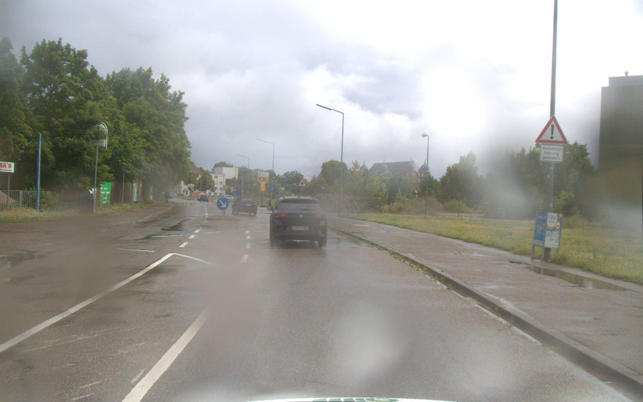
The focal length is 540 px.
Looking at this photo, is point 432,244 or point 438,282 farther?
point 432,244

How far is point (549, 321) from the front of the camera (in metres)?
6.79

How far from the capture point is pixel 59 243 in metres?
17.2

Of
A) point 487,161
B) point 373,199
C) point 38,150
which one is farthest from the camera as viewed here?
point 373,199

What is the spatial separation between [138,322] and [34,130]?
87.9 ft

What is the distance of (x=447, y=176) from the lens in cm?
5431

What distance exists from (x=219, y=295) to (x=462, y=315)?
12.7ft

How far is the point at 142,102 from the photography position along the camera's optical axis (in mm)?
50125

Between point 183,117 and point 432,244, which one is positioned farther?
point 183,117

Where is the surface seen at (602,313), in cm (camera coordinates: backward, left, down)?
(-740, -378, 151)

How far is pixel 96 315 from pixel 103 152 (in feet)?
92.4

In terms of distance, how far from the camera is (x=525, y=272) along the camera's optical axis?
1173cm

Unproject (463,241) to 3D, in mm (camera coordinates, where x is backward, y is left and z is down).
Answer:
(-20555, -5185, 1566)

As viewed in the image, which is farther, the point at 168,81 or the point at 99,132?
the point at 168,81

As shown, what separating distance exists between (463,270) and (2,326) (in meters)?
8.52

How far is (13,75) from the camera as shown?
23793mm

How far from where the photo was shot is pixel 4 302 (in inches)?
317

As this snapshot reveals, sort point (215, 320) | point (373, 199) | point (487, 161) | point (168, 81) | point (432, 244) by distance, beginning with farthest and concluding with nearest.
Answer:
point (373, 199) > point (168, 81) > point (432, 244) > point (487, 161) > point (215, 320)

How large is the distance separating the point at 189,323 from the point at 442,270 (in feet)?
20.6

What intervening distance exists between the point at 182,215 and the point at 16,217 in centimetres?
741

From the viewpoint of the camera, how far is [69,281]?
9927 millimetres

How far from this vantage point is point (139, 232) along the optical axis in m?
22.2

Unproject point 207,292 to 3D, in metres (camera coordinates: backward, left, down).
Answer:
(-9.17, 2.02, 1.53)
